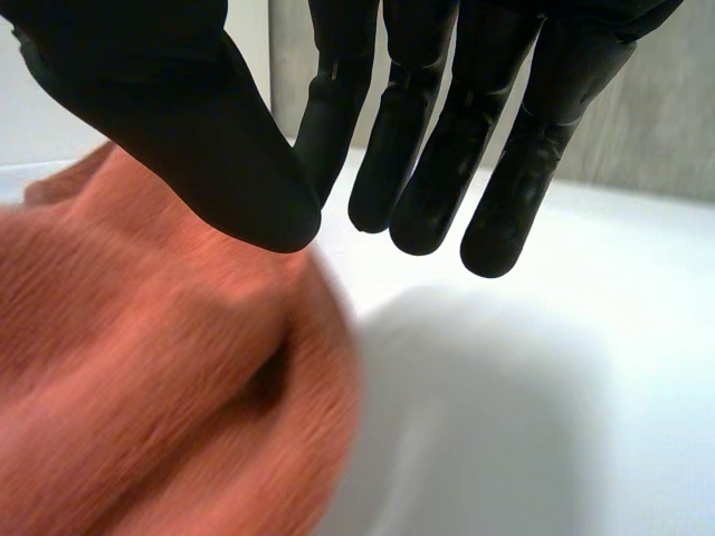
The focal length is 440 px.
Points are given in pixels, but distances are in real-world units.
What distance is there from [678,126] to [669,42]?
89 mm

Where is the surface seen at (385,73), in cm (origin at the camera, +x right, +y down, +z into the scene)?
(5.1, -29.8, 68.5)

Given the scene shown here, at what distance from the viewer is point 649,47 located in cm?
47.9

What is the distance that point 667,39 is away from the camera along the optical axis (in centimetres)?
46.8

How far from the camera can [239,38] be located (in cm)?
73.5

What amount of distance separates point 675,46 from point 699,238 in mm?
217

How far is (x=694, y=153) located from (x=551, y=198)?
6.18 inches

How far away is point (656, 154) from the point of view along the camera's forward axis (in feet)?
1.65

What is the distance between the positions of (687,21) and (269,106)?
2.078ft

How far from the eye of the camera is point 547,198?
50.8cm

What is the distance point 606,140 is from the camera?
1.737 ft

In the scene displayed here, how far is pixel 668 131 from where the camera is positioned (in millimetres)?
490

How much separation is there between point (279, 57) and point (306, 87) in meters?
0.08

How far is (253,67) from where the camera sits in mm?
776

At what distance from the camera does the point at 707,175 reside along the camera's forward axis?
480 mm

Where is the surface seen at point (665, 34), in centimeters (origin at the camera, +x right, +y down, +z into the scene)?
(33.5, -24.8, 46.8)

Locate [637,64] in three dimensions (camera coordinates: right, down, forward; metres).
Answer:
(0.319, -0.225, 0.490)
